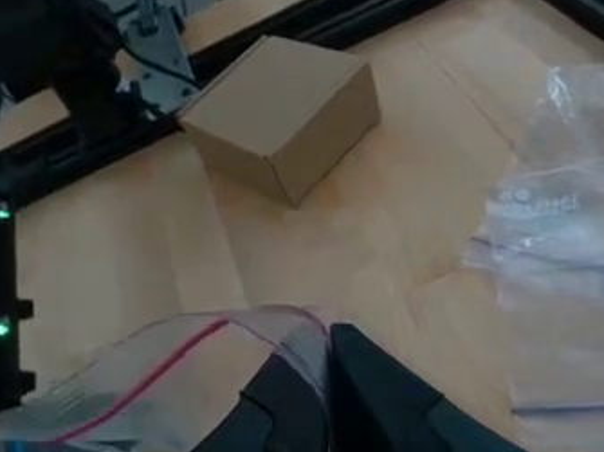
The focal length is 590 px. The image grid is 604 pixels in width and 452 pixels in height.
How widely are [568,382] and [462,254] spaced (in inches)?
3.70

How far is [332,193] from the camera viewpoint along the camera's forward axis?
1.364ft

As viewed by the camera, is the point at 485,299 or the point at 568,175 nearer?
the point at 485,299

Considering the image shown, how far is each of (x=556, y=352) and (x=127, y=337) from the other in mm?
261

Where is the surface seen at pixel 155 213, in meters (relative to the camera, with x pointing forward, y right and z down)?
(0.458, -0.116, -0.010)

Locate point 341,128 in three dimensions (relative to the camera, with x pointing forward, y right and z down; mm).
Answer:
(418, 27, -68)

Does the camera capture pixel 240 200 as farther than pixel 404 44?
No

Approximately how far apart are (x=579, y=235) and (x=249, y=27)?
14.29 inches

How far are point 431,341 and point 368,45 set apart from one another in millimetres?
291

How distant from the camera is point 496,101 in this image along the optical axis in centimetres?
42.6

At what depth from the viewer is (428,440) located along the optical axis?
0.205 ft

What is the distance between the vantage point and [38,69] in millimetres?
429

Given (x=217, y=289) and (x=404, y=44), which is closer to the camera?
(x=217, y=289)

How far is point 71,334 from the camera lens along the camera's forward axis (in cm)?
40.3

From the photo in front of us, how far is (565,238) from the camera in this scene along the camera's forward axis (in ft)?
1.108

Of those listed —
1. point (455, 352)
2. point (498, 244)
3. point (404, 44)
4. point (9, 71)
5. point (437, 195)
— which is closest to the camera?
point (455, 352)

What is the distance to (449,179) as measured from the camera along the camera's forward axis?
1.291ft

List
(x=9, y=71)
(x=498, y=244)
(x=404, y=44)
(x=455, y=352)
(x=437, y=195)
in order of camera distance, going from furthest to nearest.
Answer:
1. (x=404, y=44)
2. (x=9, y=71)
3. (x=437, y=195)
4. (x=498, y=244)
5. (x=455, y=352)

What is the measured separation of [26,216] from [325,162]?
280 millimetres

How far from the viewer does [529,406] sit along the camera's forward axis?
287 millimetres

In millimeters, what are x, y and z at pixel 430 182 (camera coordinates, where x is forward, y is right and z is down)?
(396, 84, -28)

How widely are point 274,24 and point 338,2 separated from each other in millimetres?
61

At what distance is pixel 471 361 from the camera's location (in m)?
0.309
